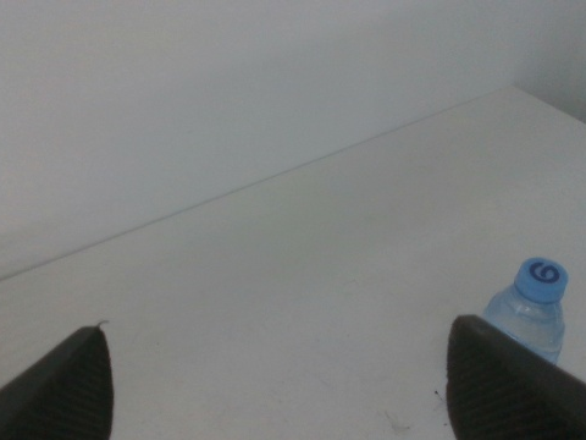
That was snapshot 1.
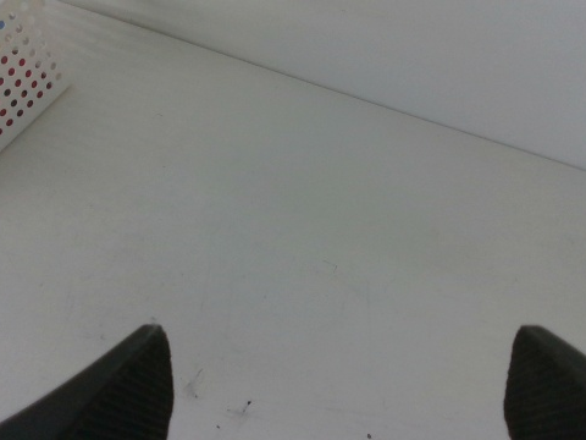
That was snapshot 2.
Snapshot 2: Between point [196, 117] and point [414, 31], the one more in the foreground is point [414, 31].
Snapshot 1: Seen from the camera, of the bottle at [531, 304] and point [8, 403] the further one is the bottle at [531, 304].
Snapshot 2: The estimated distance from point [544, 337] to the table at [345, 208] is 46.9cm.
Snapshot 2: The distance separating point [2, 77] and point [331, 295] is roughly 40.1cm.
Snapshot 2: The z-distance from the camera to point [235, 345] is 49.1cm.
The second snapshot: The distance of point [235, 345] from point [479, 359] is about 21.4cm.
